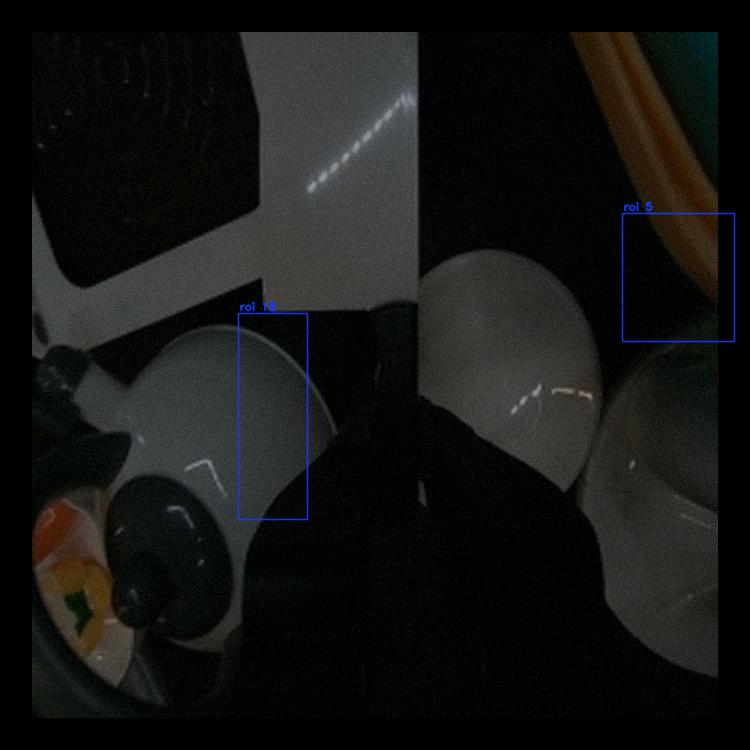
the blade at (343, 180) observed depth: 116 mm.
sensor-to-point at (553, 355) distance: 189 mm.
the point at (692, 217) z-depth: 76 mm.
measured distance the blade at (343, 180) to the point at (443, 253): 91 mm.
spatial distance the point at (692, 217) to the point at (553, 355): 116 mm.
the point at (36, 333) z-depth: 213 mm.
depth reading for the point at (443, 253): 198 mm.
